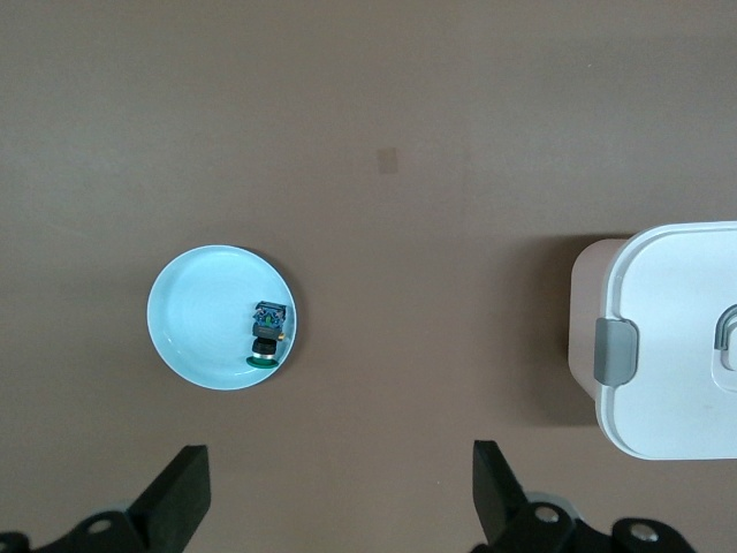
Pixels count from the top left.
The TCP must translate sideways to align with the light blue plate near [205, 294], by 0.201m to the left.
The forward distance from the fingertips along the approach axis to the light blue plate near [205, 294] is 0.401m.
